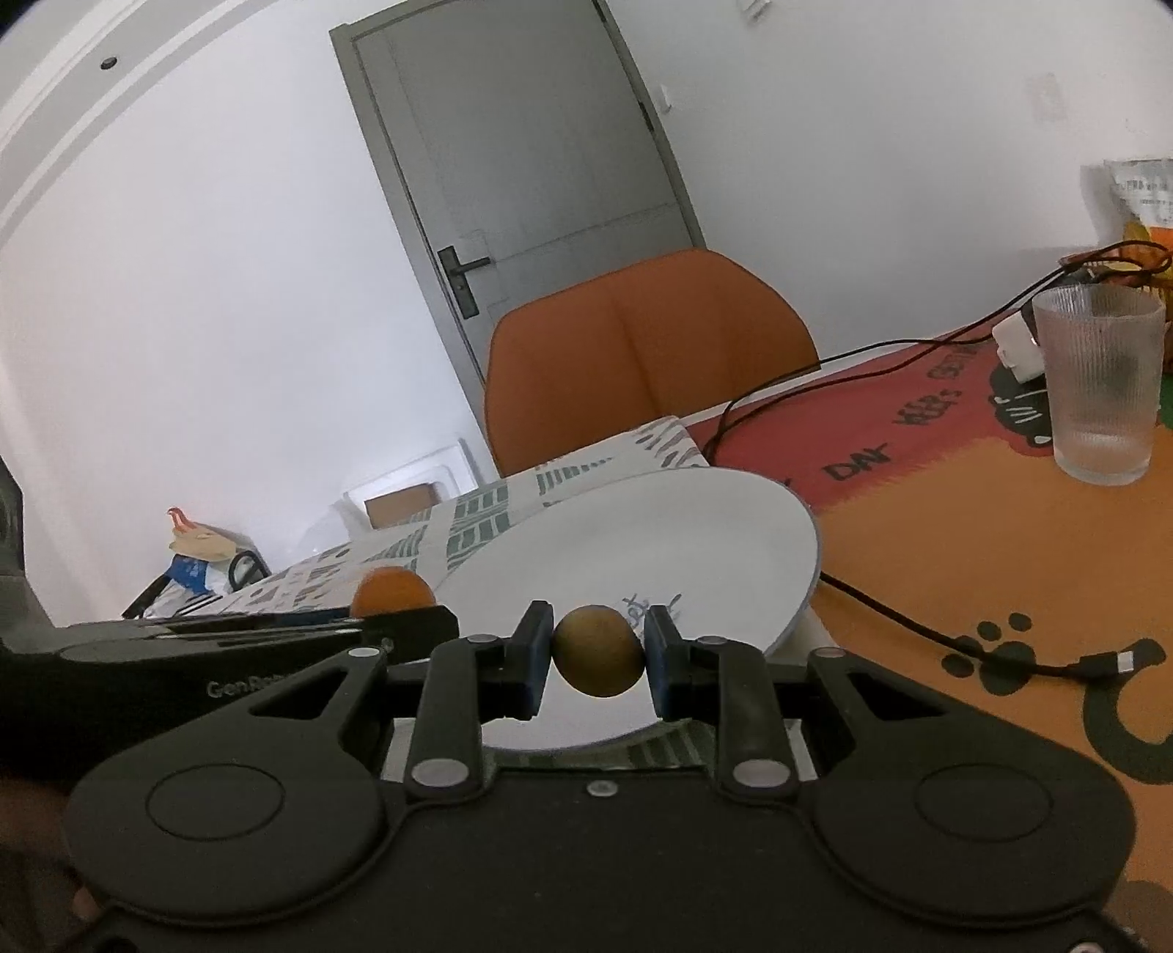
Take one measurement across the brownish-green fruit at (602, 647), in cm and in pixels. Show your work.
True span ≈ 1.9 cm
Opposite edges: (562, 676), (631, 628)
Span in the image = √((631 − 562)² + (676 − 628)²) = 84 px
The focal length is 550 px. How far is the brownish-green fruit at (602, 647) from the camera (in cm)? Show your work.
Distance = focal length × true span / span in the image = 550 × 1.9 / 84 = 12.4 cm
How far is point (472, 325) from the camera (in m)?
1.63
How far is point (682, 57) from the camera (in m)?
1.10
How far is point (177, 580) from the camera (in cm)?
153.3
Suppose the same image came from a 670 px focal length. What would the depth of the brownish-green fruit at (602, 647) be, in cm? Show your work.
Distance = focal length × true span / span in the image = 670 × 1.9 / 84 = 15.2 cm
